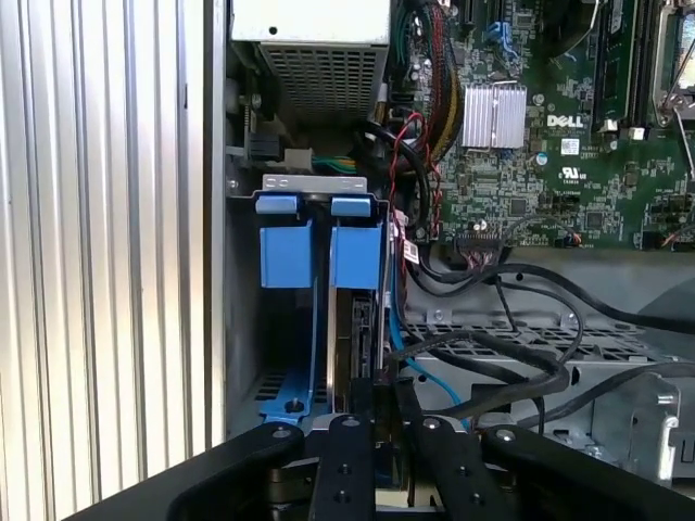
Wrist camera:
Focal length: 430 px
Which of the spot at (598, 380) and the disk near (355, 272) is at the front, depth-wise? disk near (355, 272)
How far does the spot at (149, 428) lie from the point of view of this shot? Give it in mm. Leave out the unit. 350
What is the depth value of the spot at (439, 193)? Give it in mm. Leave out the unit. 314
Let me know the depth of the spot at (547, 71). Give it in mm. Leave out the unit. 309
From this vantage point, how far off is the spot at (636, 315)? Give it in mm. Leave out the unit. 288
